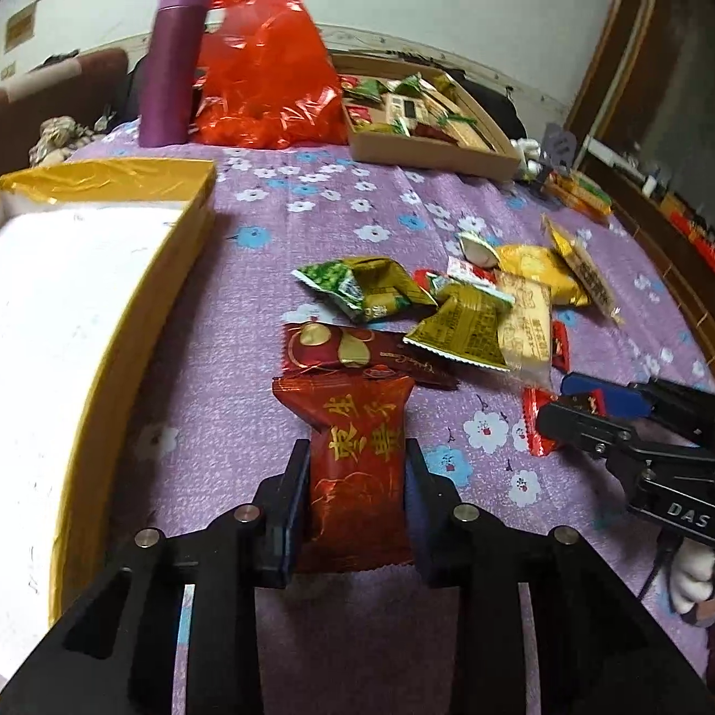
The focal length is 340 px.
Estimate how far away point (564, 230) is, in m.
0.224
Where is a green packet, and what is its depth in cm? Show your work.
Pixel: (370, 286)
Opposite edges: (358, 256), (370, 320)
Size in the image = sqrt((370 - 358)**2 + (320 - 256)**2) = 65 px
True size ~ 3.4 cm
Distance from the camera = focal length * true size / size in the image = 340 * 3.4 / 65 = 17.8 cm
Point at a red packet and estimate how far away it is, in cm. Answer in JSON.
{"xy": [559, 334], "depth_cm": 20.1}
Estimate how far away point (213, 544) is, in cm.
6.5
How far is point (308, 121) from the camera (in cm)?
30.7
